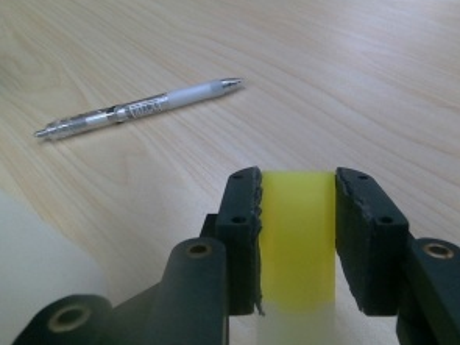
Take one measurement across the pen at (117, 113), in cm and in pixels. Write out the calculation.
Physical span ≈ 14.6 cm
Endpoints: (35, 135), (240, 82)
Span in pixels = √((240 - 35)² + (135 - 82)²) = 212 px
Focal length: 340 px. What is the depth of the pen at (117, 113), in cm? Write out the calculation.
Distance from the camera = focal length · physical span / span in pixels = 340 · 14.6 / 212 = 23.4 cm
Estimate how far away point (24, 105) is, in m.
0.265
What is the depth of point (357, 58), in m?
0.248
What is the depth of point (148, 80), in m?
0.264
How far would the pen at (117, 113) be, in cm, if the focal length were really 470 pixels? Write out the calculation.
Distance from the camera = focal length · physical span / span in pixels = 470 · 14.6 / 212 = 32.4 cm
